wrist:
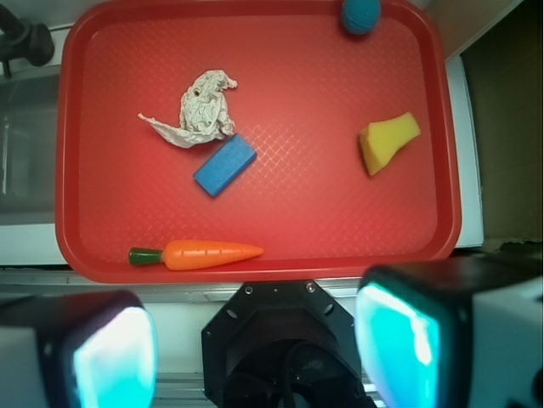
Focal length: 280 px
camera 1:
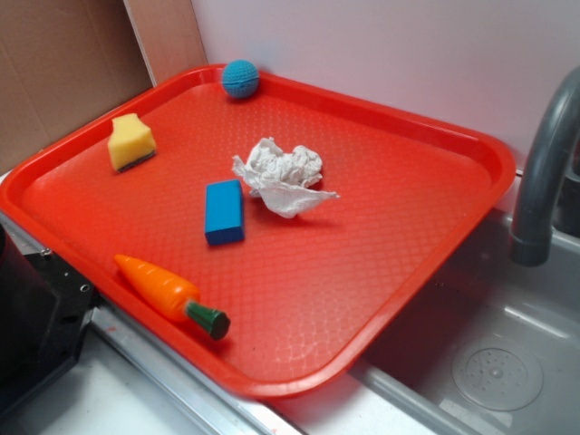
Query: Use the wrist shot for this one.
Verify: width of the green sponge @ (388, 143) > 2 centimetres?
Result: yes
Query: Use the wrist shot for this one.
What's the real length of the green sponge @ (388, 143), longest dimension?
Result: 6.9 centimetres
